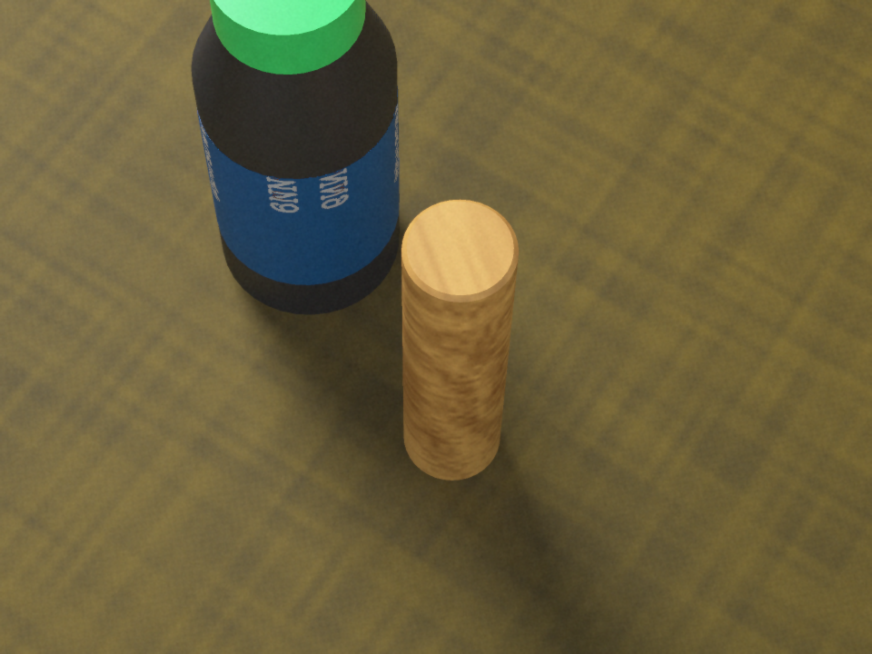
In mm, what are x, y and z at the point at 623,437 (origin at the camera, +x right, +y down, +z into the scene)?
(42, 25, 438)

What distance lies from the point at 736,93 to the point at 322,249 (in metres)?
0.12

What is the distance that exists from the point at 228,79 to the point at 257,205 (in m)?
0.04

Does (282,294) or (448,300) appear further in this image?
(282,294)

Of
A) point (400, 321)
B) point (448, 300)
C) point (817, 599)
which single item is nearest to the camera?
point (448, 300)

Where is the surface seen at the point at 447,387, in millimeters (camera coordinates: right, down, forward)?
(2, 12, 388)

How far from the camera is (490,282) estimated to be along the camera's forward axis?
1.165 ft

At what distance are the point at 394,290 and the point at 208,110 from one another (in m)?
0.08

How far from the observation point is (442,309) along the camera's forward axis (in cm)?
35.8

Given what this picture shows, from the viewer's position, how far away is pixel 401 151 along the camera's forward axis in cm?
47.1

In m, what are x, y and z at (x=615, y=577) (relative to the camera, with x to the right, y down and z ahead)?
(0.039, 0.055, 0.423)

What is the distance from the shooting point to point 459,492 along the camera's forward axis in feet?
1.42

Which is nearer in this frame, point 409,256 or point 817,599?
point 409,256

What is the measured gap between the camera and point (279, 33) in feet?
1.19

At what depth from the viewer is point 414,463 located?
0.43m

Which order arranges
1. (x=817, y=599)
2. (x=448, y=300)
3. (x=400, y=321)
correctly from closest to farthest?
1. (x=448, y=300)
2. (x=817, y=599)
3. (x=400, y=321)

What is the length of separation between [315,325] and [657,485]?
8.7cm

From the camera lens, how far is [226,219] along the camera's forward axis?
427mm

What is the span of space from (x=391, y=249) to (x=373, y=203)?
31mm

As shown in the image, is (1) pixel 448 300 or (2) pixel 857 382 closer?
(1) pixel 448 300

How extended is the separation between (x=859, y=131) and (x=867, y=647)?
0.13m

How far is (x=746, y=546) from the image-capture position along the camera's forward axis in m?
0.43

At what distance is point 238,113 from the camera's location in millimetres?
384
